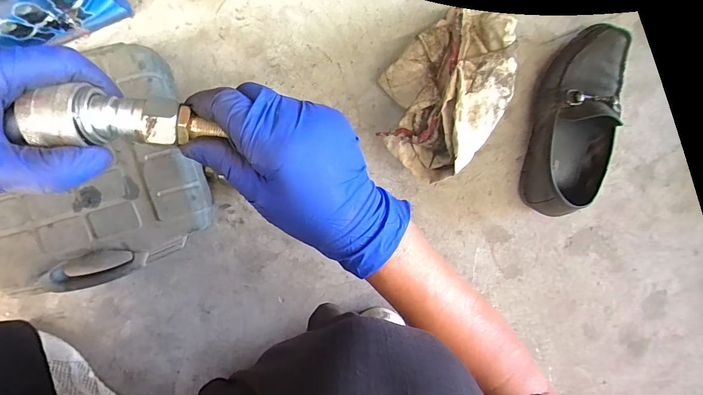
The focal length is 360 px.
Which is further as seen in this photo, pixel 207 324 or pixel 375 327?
pixel 207 324

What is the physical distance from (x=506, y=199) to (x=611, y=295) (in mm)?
225

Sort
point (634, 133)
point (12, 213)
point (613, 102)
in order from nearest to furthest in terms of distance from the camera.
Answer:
point (12, 213)
point (613, 102)
point (634, 133)

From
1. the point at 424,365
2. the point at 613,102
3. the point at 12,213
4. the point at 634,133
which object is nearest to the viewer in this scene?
the point at 424,365

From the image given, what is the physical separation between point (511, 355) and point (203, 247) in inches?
16.03

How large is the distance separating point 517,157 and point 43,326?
715 mm

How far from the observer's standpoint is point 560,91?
0.48m

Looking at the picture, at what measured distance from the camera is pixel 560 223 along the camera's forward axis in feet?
1.74

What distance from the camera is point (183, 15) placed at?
465mm

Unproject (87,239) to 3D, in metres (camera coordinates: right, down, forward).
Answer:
(-0.311, 0.050, 0.421)

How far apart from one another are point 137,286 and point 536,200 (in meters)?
0.56

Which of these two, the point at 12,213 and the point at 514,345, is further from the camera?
the point at 12,213

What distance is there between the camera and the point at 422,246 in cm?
25.8

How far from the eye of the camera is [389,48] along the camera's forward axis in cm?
49.3

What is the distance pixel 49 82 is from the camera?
0.19 meters

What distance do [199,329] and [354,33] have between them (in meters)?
0.47

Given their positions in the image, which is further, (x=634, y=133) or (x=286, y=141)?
(x=634, y=133)

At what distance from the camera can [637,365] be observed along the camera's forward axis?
567 millimetres

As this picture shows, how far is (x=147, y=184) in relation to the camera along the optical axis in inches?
16.42

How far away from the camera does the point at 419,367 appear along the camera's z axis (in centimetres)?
15.6

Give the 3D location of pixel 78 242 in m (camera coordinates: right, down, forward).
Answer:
(-0.321, 0.053, 0.420)

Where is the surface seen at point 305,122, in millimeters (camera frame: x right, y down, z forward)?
(-27, -44, 211)

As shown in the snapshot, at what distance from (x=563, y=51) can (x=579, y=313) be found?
38.9 centimetres
